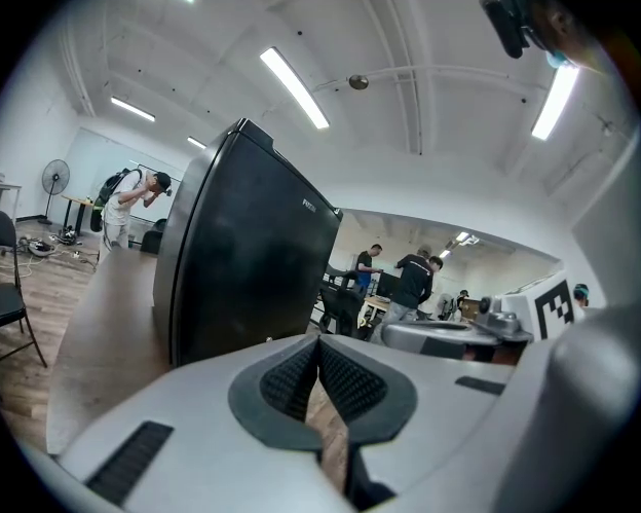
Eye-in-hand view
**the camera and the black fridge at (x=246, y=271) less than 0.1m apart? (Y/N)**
N

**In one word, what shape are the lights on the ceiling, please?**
Rectangular

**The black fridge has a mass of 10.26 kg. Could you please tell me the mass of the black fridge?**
The black fridge has a mass of 10.26 kg.

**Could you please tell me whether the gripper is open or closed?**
The gripper is open, with a gap between its jaws.

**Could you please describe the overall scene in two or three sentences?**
This is a wide-angle view of a bright indoor workspace with white walls, a white ceiling and long ceiling lights. A large black appliance stands on the left side of the view, with the jaws of a gripper in the foreground. Several people are standing around the room, among tables, chairs and equipment.

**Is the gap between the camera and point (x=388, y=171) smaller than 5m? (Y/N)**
Y

